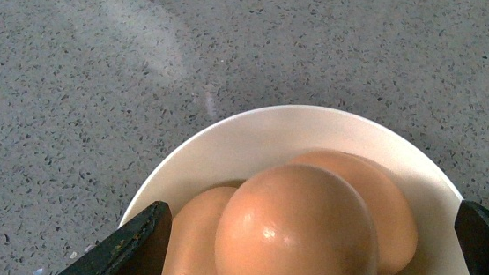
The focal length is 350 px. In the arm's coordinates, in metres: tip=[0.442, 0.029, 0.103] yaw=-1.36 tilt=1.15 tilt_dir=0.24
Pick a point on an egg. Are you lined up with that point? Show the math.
Egg: at (297, 252)
Going straight down, the gripper lands at: (306, 211)
Error right in the image: about -0.003 m
Error up in the image: about -0.018 m
Image right, in the arm's axes = (cos(yaw), sin(yaw)) = (cos(-1.36), sin(-1.36)) = (0.209, -0.978)
Image up, in the arm's axes = (-sin(yaw), cos(yaw)) = (0.978, 0.209)
Move = error right * image right + error up * image up = -0.003 * (0.209, -0.978) + (-0.018) * (0.978, 0.209) = (-0.018, -0.001) m
Target = tip + move = (0.442, 0.029) + (-0.018, -0.001) = (0.424, 0.028) m
Length of the move = sqrt((-0.018)^2 + (-0.001)^2) = 0.018 m
Lined up (within 0.02 m)? 0.018 < 0.02, so yes
